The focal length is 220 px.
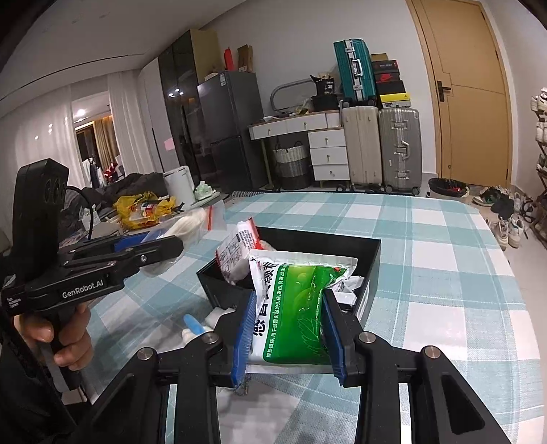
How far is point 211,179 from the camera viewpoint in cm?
294.6

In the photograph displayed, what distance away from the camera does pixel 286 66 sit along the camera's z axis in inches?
81.00

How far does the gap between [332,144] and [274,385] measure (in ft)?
6.460

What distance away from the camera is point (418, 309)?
0.204 m

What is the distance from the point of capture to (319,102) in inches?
70.48

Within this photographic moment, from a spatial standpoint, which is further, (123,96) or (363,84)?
(123,96)

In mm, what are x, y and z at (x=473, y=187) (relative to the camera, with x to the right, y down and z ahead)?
(1980, -408, 1539)

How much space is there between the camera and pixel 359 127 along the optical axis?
5.431 feet

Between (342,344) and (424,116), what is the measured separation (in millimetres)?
2399

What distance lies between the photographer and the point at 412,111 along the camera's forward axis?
1347 mm

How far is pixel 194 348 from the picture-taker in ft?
0.226

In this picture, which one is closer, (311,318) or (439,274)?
(311,318)

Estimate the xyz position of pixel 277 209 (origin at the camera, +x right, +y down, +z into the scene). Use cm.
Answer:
(1.0, -3.4, 58.7)

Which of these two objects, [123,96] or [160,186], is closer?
[160,186]

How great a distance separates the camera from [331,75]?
1685 mm

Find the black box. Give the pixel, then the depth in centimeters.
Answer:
[373, 266], 19.4 centimeters

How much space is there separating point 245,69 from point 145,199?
209.4 cm

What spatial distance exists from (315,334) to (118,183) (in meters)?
2.344
